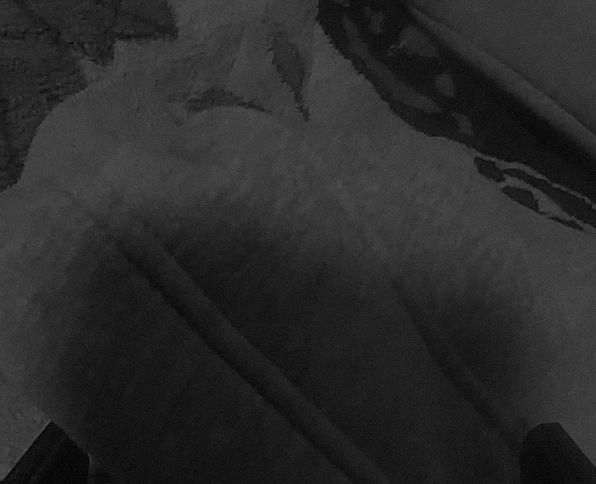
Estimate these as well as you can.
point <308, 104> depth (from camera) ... 243 mm.
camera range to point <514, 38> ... 254 mm.
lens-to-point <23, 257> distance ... 69 mm.
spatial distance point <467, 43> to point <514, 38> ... 28 mm.
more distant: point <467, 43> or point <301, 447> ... Point <467, 43>.
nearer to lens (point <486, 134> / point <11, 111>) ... Point <11, 111>.
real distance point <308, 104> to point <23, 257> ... 192 mm.
